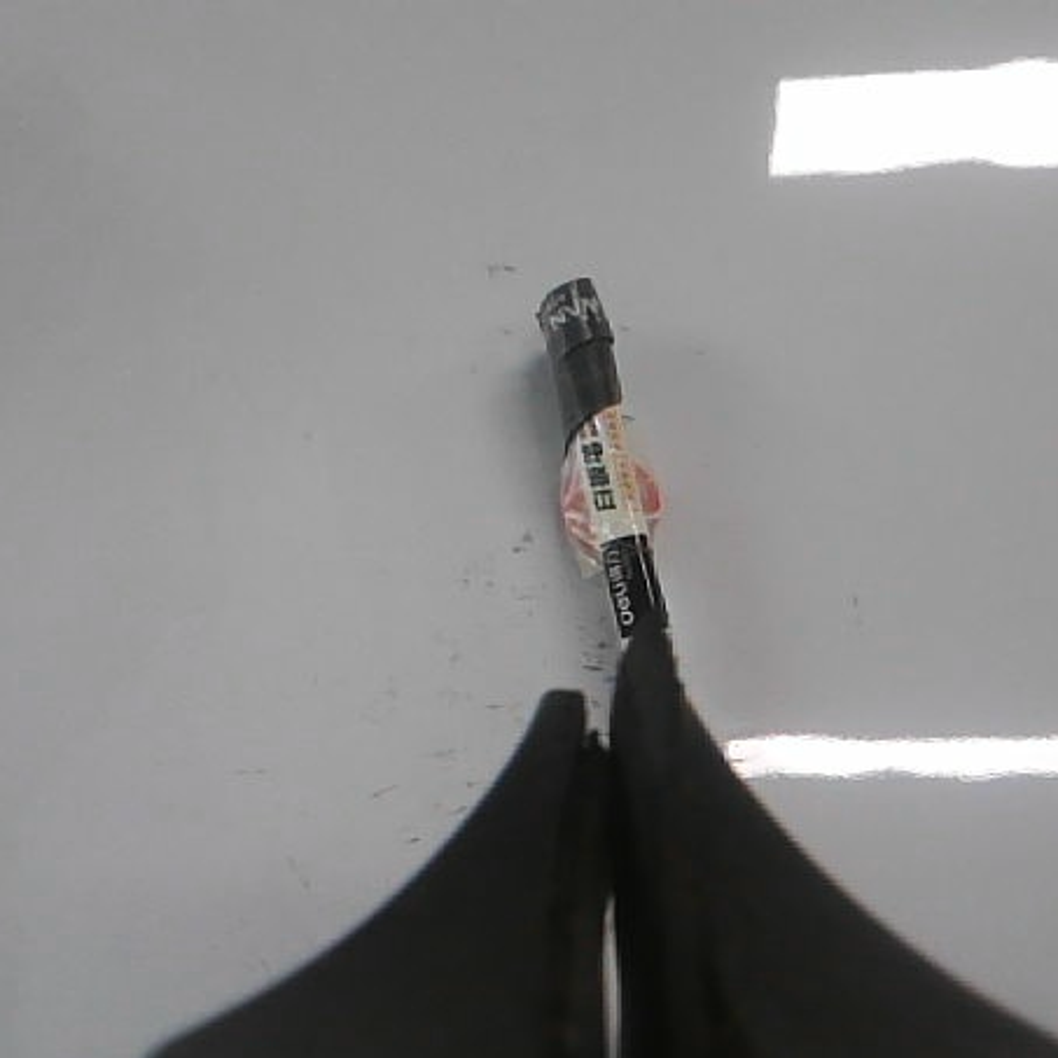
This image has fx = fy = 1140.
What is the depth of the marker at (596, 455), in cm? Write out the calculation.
Physical size ≈ 10.0 cm
Endpoints: (549, 292), (644, 617)
Apparent size = √((644 - 549)² + (617 - 292)²) = 339 px
Distance = focal length × physical size / apparent size = 1140 × 10.0 / 339 = 33.6 cm
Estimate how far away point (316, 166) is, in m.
0.385
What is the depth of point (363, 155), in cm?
38.5
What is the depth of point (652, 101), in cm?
38.8
